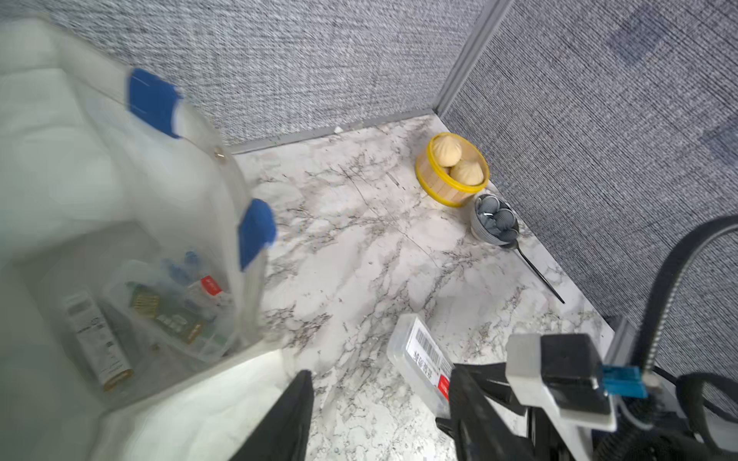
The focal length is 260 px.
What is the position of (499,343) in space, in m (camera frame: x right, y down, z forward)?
(0.226, 0.188, 0.476)

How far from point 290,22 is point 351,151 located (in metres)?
0.226

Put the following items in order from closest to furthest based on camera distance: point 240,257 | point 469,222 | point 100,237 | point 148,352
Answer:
1. point 240,257
2. point 148,352
3. point 100,237
4. point 469,222

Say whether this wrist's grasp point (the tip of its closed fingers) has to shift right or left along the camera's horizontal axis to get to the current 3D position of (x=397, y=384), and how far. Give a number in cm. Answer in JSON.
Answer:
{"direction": "right", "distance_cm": 3.0}

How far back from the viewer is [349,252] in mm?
444

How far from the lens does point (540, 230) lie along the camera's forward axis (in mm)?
724

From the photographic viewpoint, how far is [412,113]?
2.417 feet

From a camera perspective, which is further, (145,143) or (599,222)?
(599,222)

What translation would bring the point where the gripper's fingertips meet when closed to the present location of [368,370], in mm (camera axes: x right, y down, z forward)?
(-12, 132, 275)

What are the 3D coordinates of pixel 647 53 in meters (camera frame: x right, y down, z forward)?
(0.496, -0.312, 0.473)

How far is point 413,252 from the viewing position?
19.57 inches

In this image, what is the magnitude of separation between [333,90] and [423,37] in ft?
0.791

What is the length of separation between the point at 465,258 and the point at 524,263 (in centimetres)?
17.0

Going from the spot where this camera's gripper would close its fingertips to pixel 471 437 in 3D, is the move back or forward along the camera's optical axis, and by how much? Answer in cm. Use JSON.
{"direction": "back", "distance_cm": 2.2}

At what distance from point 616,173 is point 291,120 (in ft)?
2.308

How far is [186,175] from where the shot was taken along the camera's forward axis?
0.781ft

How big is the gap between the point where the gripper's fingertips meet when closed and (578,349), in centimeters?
11.3

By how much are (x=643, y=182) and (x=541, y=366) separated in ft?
2.083

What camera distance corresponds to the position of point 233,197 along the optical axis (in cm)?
20.3

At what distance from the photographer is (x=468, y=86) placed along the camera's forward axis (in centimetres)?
74.0

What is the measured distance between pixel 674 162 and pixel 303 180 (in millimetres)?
705

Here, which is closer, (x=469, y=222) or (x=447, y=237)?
(x=447, y=237)

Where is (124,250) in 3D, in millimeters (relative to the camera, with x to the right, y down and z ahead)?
(-316, 19, 323)

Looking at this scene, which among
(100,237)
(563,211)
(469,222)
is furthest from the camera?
(563,211)

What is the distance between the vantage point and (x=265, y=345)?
138mm

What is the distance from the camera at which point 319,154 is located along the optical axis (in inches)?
20.50

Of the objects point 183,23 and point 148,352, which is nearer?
point 148,352
